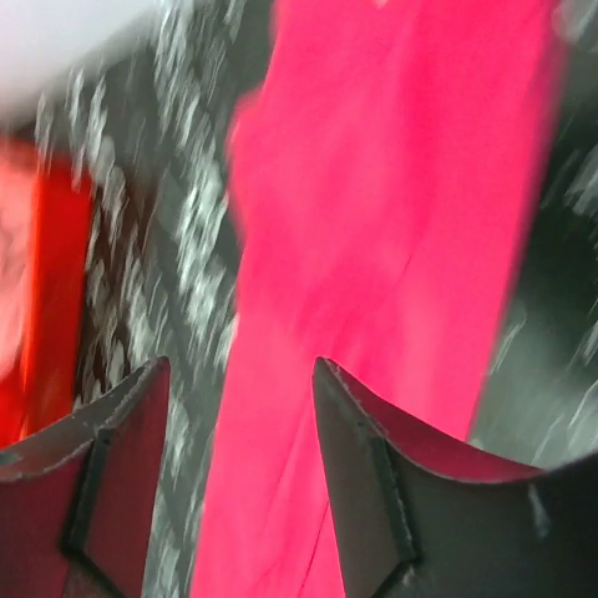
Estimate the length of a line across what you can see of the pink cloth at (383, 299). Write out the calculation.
True size ≈ 20.8 cm
Edges: (238, 287), (499, 310)
Size in the image = √((499 − 238)² + (310 − 287)²) = 262 px
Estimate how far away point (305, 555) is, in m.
0.419
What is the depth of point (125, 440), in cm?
9.6
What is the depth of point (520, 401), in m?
0.308
